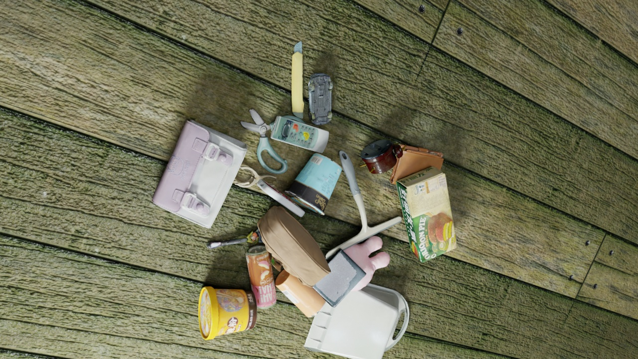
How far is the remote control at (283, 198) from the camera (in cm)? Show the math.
Edge pixels: (257, 181), (303, 215)
Real size parallel to the image plane ~ 13.3 cm
Size in the image = sqrt((303 - 257)**2 + (215 - 181)**2) = 57 px
Focal length ~ 460 px
Depth = focal length * real size / size in the image = 460 * 13.3 / 57 = 107.3 cm
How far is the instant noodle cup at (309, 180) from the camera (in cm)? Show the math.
Edge pixels: (327, 157), (302, 205)
Real size parallel to the image plane ~ 13.0 cm
Size in the image = sqrt((327 - 302)**2 + (205 - 157)**2) = 54 px
Depth = focal length * real size / size in the image = 460 * 13.0 / 54 = 110.7 cm
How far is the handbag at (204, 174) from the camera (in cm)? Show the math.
Edge pixels: (219, 132), (181, 217)
Real size parallel to the image plane ~ 20.2 cm
Size in the image = sqrt((219 - 181)**2 + (217 - 132)**2) = 93 px
Depth = focal length * real size / size in the image = 460 * 20.2 / 93 = 99.9 cm
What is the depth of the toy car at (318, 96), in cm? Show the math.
Edge pixels: (320, 73), (320, 125)
Real size parallel to the image plane ~ 12.2 cm
Size in the image = 125 - 73 = 52 px
Depth = focal length * real size / size in the image = 460 * 12.2 / 52 = 107.9 cm
